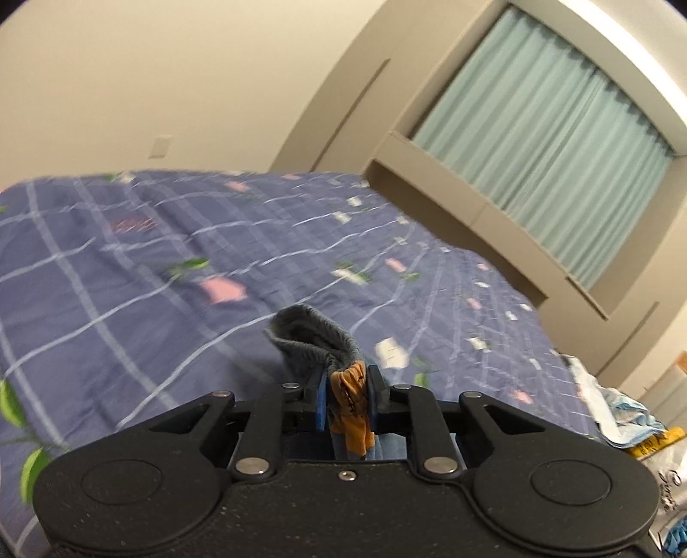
Tell me the distance from the viewpoint to the bedspread at 150,257. Round it. Answer: 25 centimeters
what depth is the point at 427,430 at
Round it. Answer: 8 centimeters
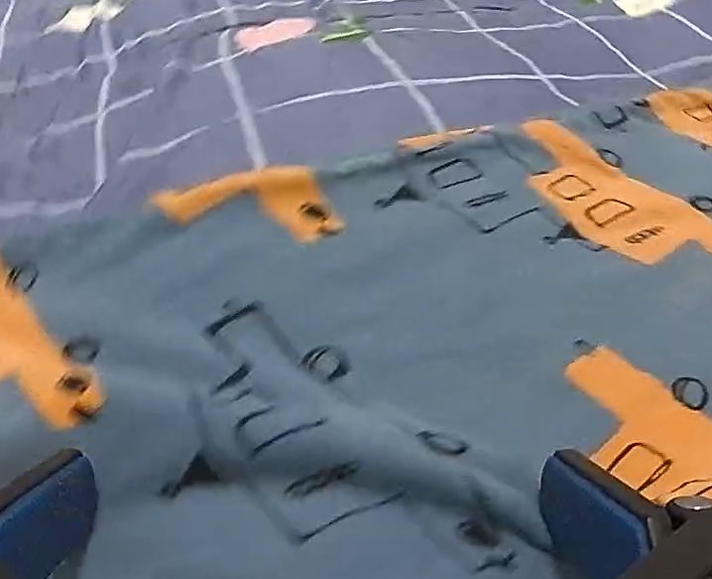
Tell me the distance from the viewpoint to the purple checked quilt at 72,19. Round it. Answer: 41 centimeters
what depth is the blue pants at 410,297 at
Round it. Answer: 20 centimeters
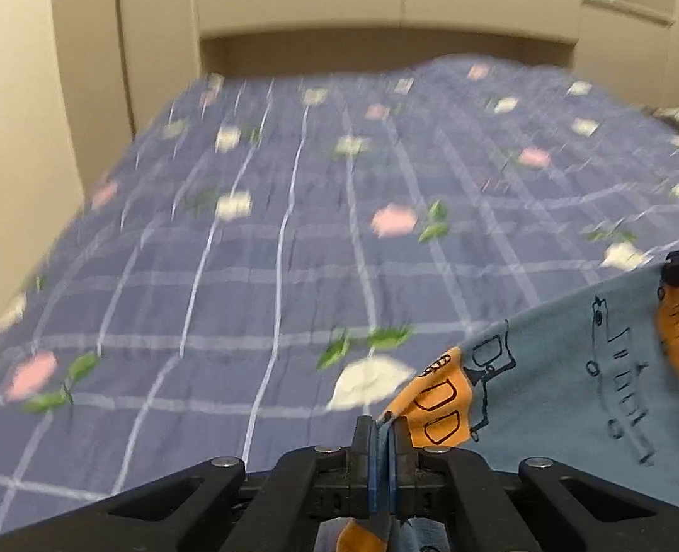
Tell me the distance from the viewpoint to the beige headboard at 376,12. Round it. Answer: 145 centimeters
what depth is the point at 201,217 at
Round it. Answer: 49 centimeters
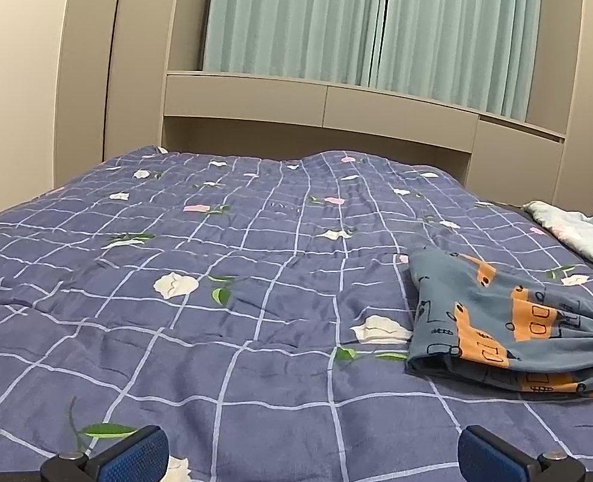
Tell me the distance from the viewpoint to the blue checked quilt at 188,340. Round it. Answer: 33 centimeters
what depth is the point at 579,80 at
Round it. Answer: 181 centimeters
